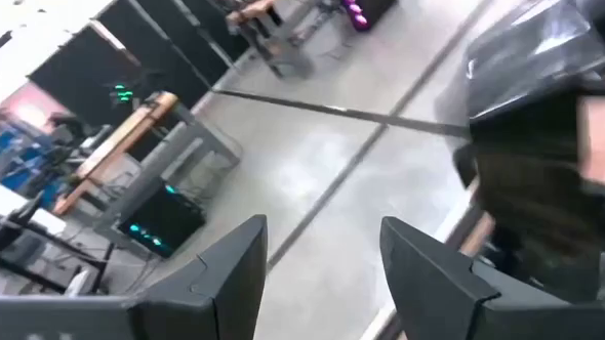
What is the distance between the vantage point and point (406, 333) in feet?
0.287

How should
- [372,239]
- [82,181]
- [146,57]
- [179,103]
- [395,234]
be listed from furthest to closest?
[146,57]
[179,103]
[82,181]
[372,239]
[395,234]

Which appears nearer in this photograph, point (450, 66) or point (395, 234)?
point (395, 234)

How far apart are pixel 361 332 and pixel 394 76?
6.203 ft

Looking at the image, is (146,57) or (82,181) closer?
(82,181)

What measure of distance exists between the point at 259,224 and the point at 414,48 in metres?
2.872

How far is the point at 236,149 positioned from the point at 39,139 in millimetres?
2013

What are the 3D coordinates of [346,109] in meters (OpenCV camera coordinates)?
(0.343, -0.483, 2.648)

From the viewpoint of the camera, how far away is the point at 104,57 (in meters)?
3.905

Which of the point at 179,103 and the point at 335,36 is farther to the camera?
the point at 335,36

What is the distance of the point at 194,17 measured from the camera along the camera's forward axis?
4.557m

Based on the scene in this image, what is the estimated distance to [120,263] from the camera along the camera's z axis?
3.042 meters

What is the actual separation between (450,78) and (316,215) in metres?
1.236

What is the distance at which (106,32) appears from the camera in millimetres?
3894

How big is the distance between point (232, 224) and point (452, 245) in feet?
7.153

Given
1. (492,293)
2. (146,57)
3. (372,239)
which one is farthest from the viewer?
(146,57)

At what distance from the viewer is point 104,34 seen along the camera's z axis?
3.879 meters

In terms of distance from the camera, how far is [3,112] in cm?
322.8

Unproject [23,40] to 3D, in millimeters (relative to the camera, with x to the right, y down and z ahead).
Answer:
(-2864, -1328, 3361)

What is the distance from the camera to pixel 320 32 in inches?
144.30

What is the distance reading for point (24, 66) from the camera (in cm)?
338.4

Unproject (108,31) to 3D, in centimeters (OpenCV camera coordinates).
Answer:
(-232.2, -165.8, 393.4)

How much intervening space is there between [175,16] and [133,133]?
8.674 feet
